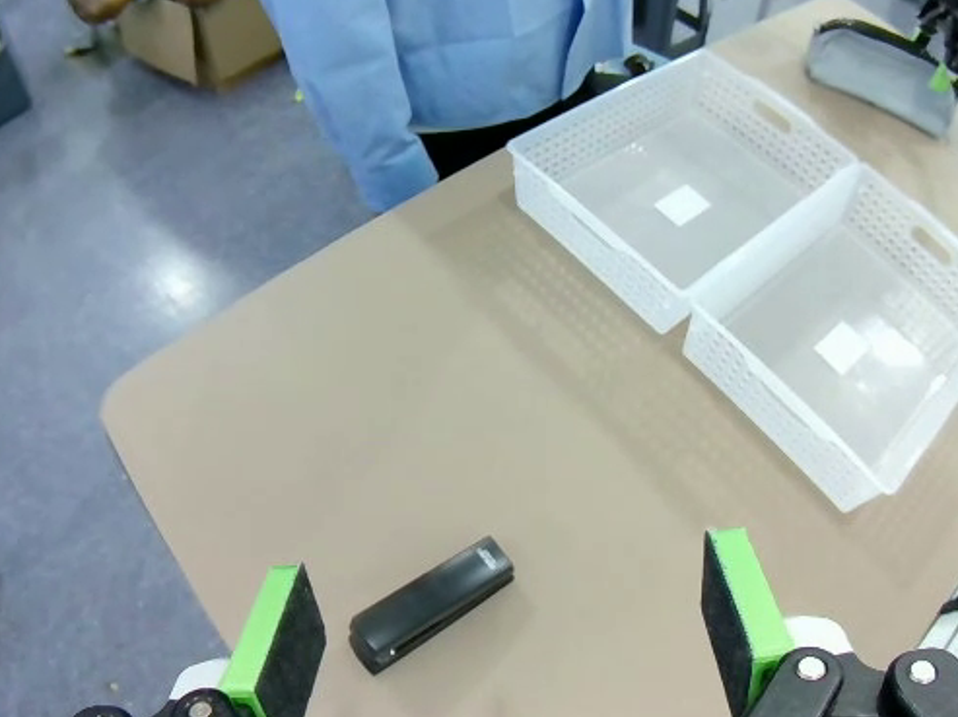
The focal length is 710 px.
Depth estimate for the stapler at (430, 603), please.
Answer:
17.1 in
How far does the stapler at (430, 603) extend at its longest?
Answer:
4.6 in
